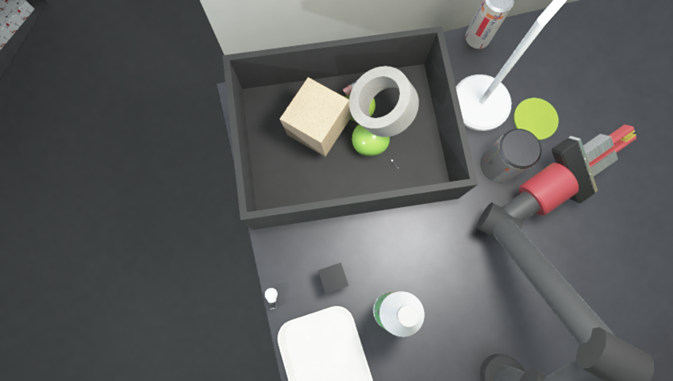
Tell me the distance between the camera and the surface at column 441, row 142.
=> 893 mm
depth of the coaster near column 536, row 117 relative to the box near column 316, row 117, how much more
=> 125 mm
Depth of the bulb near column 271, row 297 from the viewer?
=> 811 mm
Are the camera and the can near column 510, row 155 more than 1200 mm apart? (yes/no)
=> No
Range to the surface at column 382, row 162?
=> 887 mm
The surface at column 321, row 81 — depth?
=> 923 mm
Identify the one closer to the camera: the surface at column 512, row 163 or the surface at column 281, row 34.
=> The surface at column 512, row 163
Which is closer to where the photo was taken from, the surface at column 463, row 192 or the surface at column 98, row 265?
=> The surface at column 463, row 192
